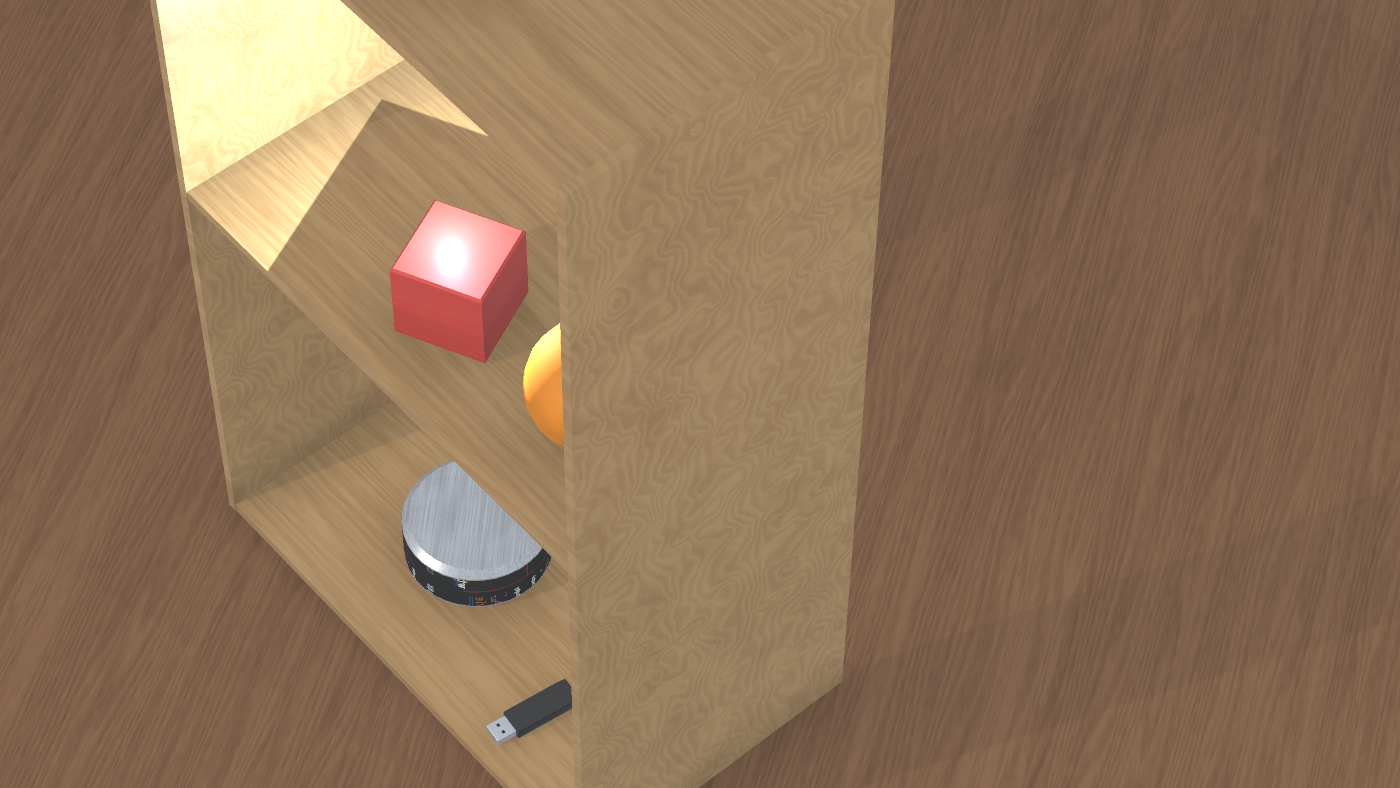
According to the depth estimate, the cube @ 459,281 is 1.78 m from the camera.
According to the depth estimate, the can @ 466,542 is 2.04 m from the camera.
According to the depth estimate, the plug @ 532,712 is 2.01 m from the camera.
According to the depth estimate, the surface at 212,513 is 2.10 m from the camera.
